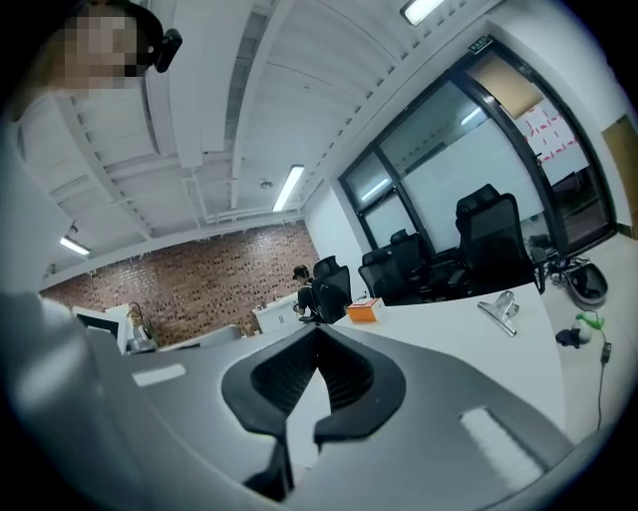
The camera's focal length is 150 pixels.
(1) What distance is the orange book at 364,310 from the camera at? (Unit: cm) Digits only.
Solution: 58.9
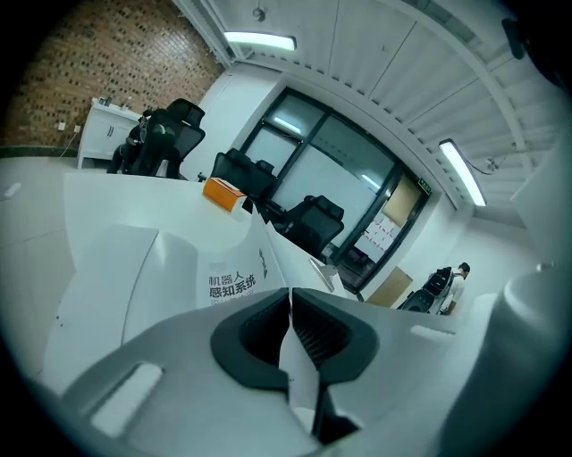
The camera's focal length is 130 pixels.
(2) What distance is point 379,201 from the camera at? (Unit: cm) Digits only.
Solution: 209.6
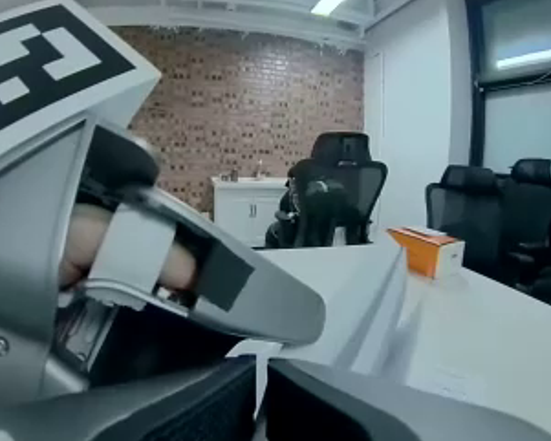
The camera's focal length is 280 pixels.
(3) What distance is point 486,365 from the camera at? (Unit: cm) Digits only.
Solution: 25.0
